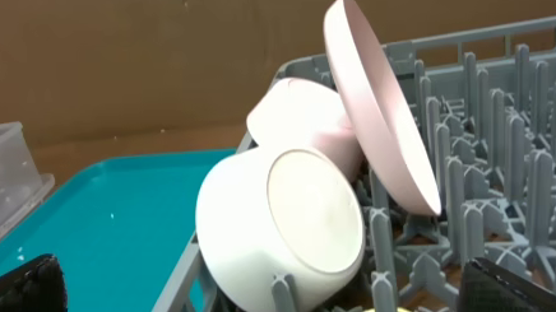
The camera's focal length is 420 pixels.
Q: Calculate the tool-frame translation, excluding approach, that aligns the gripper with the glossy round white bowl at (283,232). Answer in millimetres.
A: 12 millimeters right / 79 millimeters down
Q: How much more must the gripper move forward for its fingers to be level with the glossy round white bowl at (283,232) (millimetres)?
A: 115 millimeters
